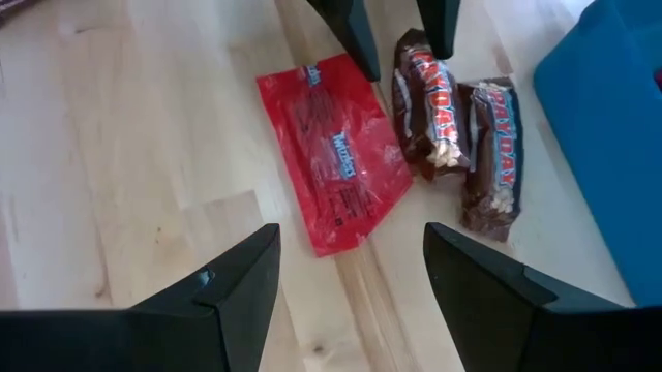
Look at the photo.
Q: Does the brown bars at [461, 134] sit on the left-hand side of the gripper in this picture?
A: Nope.
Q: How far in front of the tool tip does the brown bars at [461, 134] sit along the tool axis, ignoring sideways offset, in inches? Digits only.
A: 3
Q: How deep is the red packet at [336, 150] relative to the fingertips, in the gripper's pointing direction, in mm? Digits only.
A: 87
